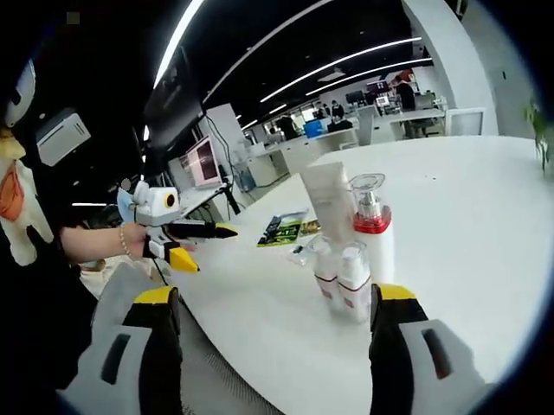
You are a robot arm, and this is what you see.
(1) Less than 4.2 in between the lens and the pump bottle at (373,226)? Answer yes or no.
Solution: No.
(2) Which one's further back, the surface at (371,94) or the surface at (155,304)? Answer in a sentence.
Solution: The more distant is the surface at (371,94).
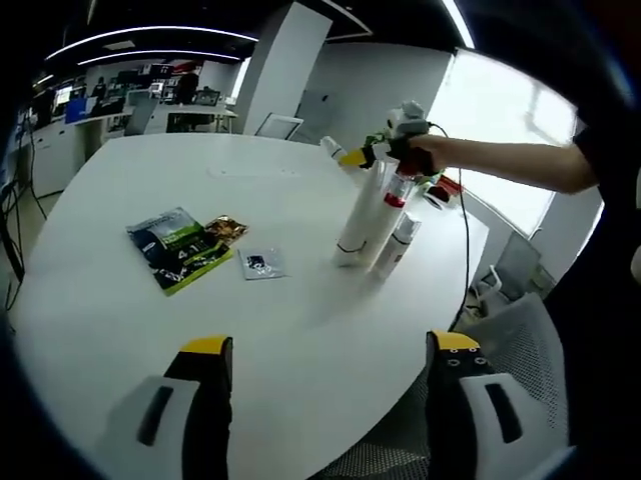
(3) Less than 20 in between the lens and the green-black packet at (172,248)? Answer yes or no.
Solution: Yes.
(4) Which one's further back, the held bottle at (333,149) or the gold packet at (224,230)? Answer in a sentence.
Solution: The more distant is the held bottle.
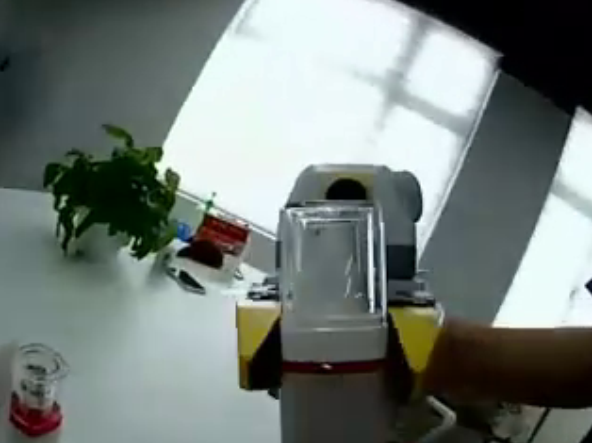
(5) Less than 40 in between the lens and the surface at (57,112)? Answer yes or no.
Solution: No.
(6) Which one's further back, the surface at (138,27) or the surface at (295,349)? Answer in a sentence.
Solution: The more distant is the surface at (138,27).
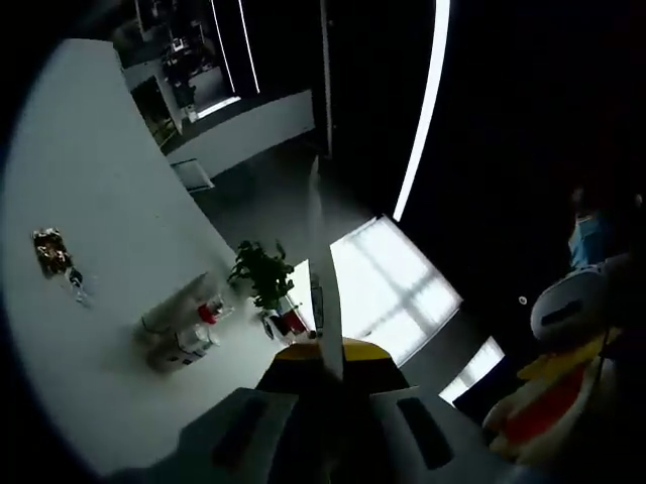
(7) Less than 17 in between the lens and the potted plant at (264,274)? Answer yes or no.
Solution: No.
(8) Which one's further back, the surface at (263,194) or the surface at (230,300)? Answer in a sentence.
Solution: The more distant is the surface at (263,194).
